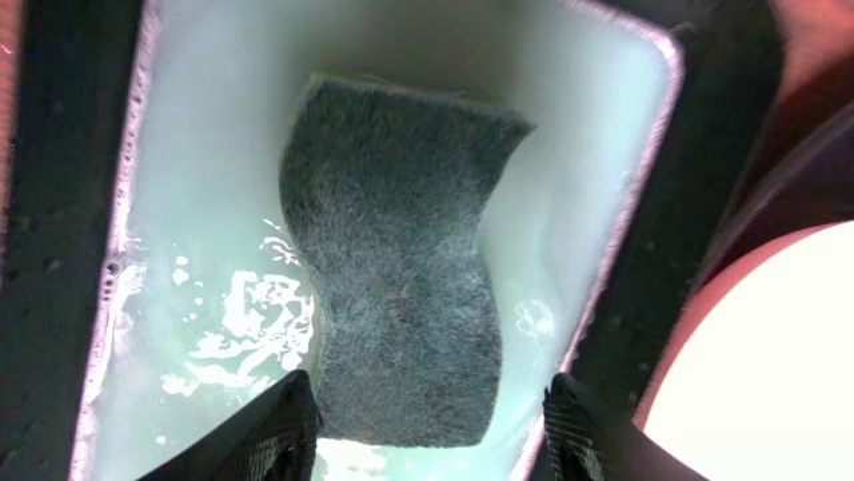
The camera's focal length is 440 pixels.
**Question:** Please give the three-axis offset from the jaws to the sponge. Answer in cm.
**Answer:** 0.9 cm to the left, 4.0 cm up and 4.9 cm forward

